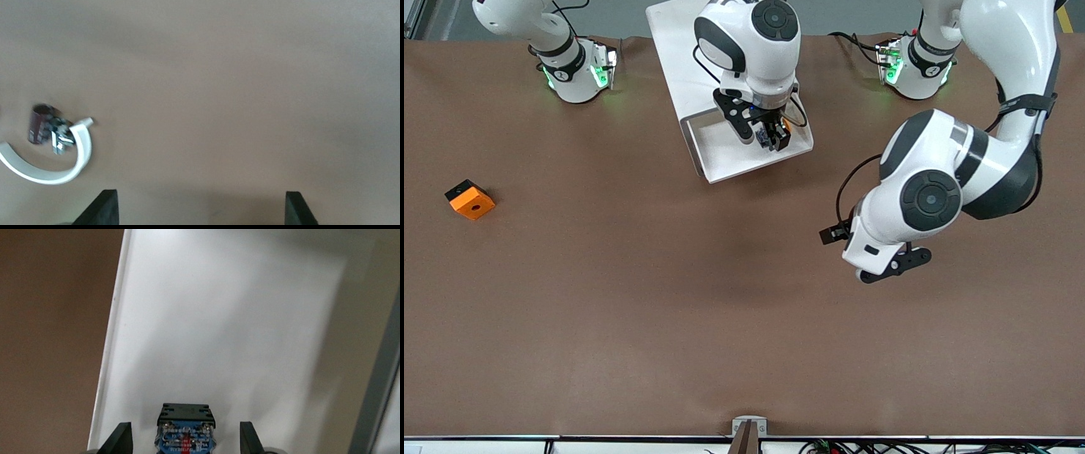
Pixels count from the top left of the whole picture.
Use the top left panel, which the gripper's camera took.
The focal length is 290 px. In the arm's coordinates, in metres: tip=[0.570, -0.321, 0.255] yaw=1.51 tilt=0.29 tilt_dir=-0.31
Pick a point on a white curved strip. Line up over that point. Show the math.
White curved strip: at (50, 177)
Spot straight below the gripper: (224, 77)
Error right in the picture: about -0.306 m
Error up in the picture: about -0.180 m
Picture right, in the arm's axes = (cos(yaw), sin(yaw)) = (cos(1.51), sin(1.51)) = (0.061, 0.998)
Picture up, in the arm's axes = (-sin(yaw), cos(yaw)) = (-0.998, 0.061)
Move = error right * picture right + error up * picture up = -0.306 * (0.061, 0.998) + (-0.180) * (-0.998, 0.061) = (0.161, -0.316) m
Target = tip + move = (0.570, -0.321) + (0.161, -0.316) = (0.731, -0.637) m
Distance to move = sqrt(0.161^2 + (-0.316)^2) = 0.355 m
Lined up to begin with (within 0.02 m)? 0.355 >= 0.02, so no
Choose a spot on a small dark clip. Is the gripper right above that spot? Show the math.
Small dark clip: at (42, 124)
Spot straight below the gripper: (224, 77)
Error right in the picture: about -0.283 m
Error up in the picture: about -0.071 m
Picture right, in the arm's axes = (cos(yaw), sin(yaw)) = (cos(1.51), sin(1.51)) = (0.061, 0.998)
Picture up, in the arm's axes = (-sin(yaw), cos(yaw)) = (-0.998, 0.061)
Move = error right * picture right + error up * picture up = -0.283 * (0.061, 0.998) + (-0.071) * (-0.998, 0.061) = (0.054, -0.287) m
Target = tip + move = (0.570, -0.321) + (0.054, -0.287) = (0.624, -0.608) m
Distance to move = sqrt(0.054^2 + (-0.287)^2) = 0.292 m
Lined up (within 0.02 m)? 0.292 >= 0.02, so no
